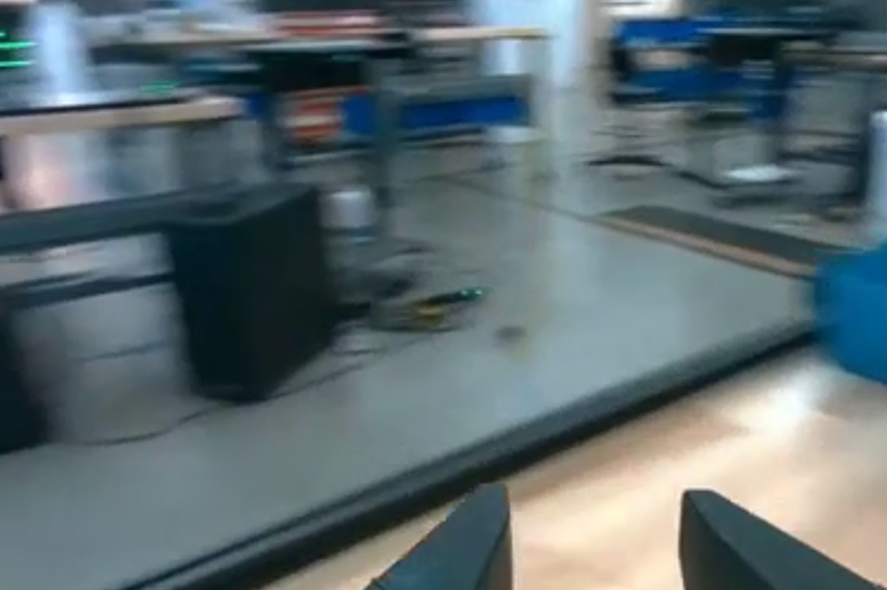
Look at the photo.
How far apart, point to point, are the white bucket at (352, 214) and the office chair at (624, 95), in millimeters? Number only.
2601

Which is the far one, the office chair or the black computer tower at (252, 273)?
office chair

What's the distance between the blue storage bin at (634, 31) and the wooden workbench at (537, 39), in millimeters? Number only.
652

